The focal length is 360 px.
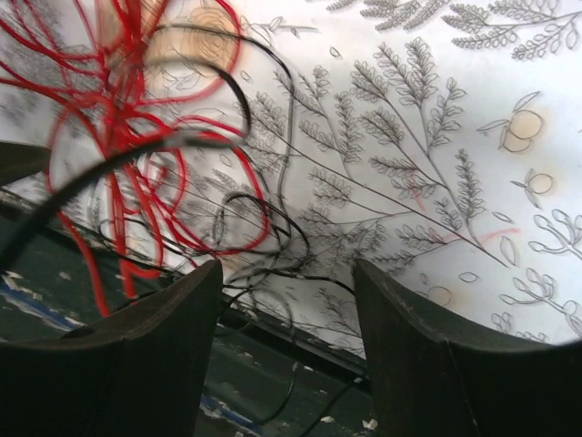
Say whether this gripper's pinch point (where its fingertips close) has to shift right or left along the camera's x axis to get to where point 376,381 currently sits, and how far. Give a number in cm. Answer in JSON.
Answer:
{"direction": "right", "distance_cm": 2.8}

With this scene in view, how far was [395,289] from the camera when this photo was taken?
0.107 meters

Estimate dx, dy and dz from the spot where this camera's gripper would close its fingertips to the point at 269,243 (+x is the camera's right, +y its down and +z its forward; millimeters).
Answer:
(-9, -9, 16)

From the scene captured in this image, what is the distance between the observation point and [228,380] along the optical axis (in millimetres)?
210

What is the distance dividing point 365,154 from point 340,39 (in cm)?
4.2

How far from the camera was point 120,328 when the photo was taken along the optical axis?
77 mm

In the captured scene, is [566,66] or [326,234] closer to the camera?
[566,66]

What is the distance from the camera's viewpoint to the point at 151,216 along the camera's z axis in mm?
187

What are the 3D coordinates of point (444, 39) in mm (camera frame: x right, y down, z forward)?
(50, -60, 115)

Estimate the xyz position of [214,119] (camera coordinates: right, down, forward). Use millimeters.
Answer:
(-34, -45, 156)

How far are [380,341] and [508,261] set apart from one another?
61 millimetres

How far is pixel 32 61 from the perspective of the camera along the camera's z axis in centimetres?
18.4

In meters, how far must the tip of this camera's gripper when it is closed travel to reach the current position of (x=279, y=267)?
0.019

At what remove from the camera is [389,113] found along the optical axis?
5.05 inches

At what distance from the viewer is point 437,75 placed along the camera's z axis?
0.119 meters

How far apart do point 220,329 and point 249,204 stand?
8.1cm

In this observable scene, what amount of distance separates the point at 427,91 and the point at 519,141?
0.112 feet

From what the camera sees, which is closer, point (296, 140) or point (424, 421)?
point (424, 421)

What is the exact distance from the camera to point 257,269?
0.565 feet

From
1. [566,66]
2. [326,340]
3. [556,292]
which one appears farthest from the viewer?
[326,340]

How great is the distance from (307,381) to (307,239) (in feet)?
0.271

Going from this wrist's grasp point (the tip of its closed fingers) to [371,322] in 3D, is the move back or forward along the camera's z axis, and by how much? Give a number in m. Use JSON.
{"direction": "back", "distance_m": 0.031}

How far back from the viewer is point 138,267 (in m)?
0.204

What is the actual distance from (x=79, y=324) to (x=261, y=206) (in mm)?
181

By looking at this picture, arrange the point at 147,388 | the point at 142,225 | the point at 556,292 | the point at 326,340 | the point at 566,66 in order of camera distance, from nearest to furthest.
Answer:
the point at 147,388
the point at 566,66
the point at 556,292
the point at 326,340
the point at 142,225

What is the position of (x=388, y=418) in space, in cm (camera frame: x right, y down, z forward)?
(2.7, 5.4, 9.8)
